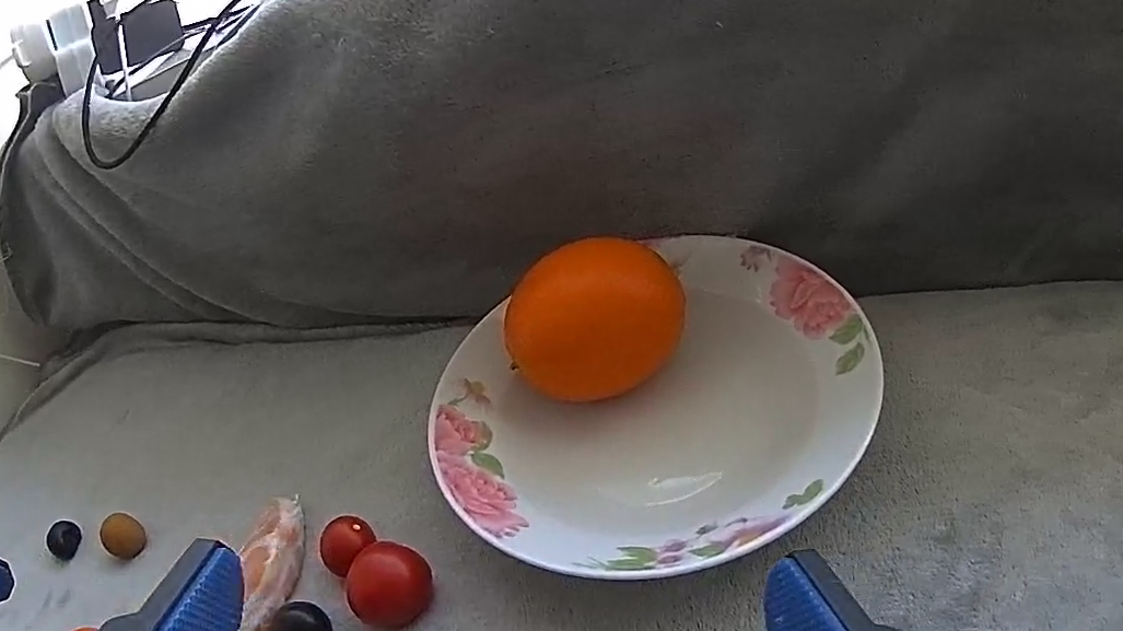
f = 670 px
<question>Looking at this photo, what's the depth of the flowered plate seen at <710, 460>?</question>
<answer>24.6 cm</answer>
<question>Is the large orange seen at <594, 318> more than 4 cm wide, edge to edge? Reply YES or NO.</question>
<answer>YES</answer>
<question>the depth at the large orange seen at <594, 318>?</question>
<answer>25.6 cm</answer>
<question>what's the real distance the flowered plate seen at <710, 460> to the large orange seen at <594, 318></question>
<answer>7.0 cm</answer>
